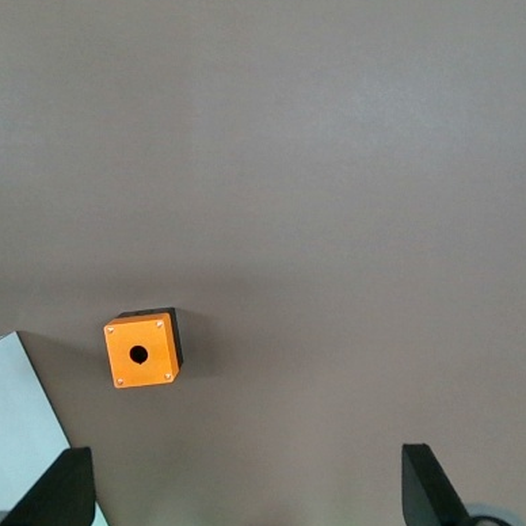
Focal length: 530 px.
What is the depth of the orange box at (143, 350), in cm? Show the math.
Real span ≈ 8.9 cm
Endpoints: (139, 310), (148, 384)
Span in the image = √((148 − 139)² + (384 − 310)²) = 75 px
Distance from the camera = focal length × real span / span in the image = 530 × 8.9 / 75 = 62.9 cm
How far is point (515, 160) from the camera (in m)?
0.624
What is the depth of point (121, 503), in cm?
71.1
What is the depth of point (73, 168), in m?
0.638
